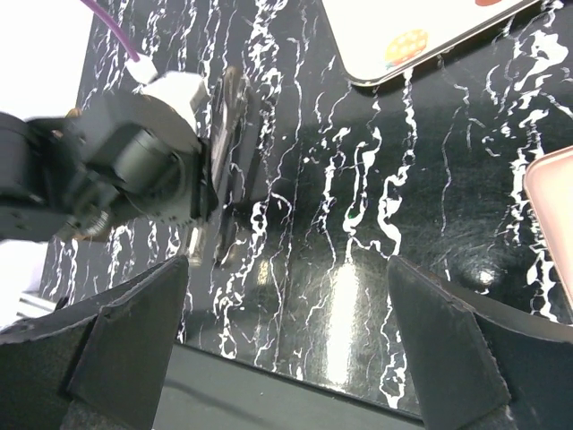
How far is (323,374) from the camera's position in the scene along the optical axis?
381 millimetres

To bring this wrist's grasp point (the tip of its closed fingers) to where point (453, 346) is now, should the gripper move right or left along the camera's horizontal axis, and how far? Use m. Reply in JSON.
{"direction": "right", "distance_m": 0.044}

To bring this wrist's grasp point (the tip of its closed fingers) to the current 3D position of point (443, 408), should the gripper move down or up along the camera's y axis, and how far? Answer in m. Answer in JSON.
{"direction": "down", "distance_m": 0.033}

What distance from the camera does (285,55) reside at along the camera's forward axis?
48.1 centimetres

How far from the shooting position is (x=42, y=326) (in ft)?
0.25

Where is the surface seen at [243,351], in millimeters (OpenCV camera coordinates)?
(-58, 166, 438)

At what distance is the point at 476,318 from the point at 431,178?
300 mm

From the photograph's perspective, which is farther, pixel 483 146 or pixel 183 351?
pixel 183 351

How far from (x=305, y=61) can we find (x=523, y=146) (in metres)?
0.28

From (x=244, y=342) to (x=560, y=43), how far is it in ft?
1.49

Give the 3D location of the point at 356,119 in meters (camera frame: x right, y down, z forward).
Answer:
(0.078, -0.116, 0.410)

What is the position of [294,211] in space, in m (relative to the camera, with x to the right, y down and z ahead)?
(0.005, -0.009, 0.434)

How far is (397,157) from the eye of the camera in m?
0.38

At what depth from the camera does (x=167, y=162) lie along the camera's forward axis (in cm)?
25.4

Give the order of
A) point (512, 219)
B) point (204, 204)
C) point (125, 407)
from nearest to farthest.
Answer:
point (125, 407)
point (512, 219)
point (204, 204)

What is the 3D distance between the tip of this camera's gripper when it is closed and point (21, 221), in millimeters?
186

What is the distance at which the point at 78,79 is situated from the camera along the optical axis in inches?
30.64

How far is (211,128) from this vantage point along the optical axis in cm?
52.6

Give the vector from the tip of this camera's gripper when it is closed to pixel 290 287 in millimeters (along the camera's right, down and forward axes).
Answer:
(2, 62, 270)

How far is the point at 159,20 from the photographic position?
2.136ft

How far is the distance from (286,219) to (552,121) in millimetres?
285

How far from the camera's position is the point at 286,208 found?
0.44m

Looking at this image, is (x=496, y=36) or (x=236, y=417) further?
(x=236, y=417)

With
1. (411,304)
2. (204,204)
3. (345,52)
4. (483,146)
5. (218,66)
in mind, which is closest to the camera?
(411,304)

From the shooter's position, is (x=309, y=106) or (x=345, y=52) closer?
(x=345, y=52)

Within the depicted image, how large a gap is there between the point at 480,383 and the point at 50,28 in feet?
3.31

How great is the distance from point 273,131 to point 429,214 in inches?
9.07
